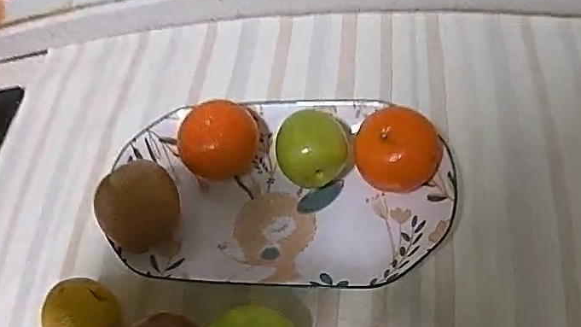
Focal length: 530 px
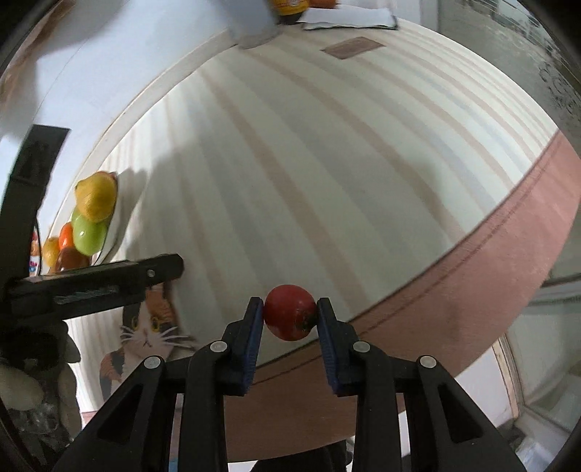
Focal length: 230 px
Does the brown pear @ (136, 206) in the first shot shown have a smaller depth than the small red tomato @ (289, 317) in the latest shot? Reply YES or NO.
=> NO.
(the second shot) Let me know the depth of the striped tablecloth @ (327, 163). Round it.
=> 15 cm.
